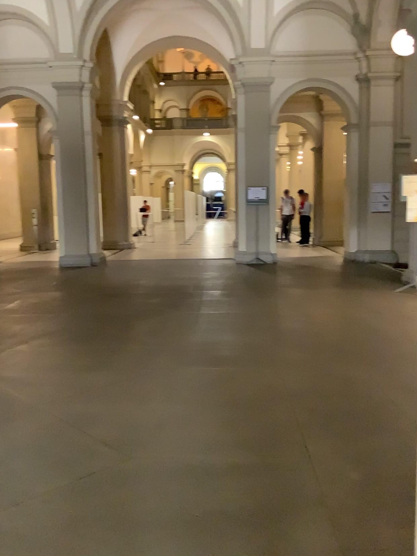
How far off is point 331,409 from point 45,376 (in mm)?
2321

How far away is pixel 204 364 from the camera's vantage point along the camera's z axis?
4781 millimetres

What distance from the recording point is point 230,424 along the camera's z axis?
11.5ft

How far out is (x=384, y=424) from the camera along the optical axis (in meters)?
3.49

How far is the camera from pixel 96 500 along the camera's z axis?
2.65 m

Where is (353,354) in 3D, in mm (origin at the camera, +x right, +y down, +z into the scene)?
(1333, 697, 4977)

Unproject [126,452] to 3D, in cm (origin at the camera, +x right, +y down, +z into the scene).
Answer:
(-47, 100, 314)

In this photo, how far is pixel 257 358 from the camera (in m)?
4.89

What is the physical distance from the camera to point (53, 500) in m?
2.66

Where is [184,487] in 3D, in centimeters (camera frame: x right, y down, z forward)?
(-12, 105, 275)

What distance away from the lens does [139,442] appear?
10.7 ft

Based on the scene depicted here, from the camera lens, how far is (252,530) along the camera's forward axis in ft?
7.89

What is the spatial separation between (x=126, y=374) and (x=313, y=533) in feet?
8.11

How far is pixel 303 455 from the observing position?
3079mm
